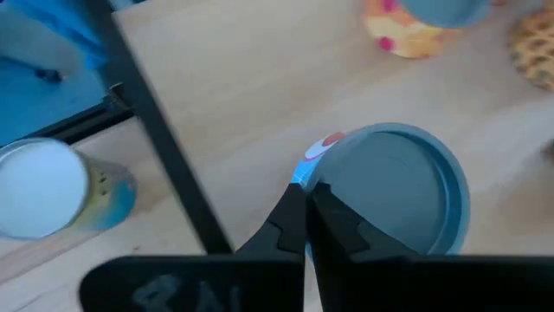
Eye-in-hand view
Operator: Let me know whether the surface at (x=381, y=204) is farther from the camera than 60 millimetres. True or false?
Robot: True
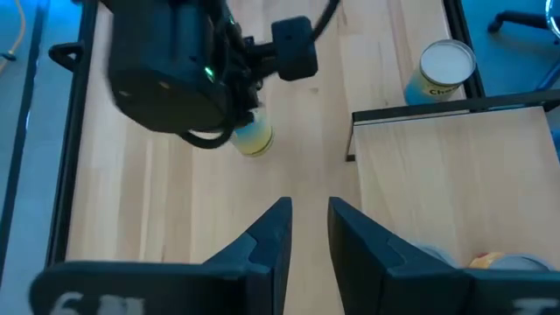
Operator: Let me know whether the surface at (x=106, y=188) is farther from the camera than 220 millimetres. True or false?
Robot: True
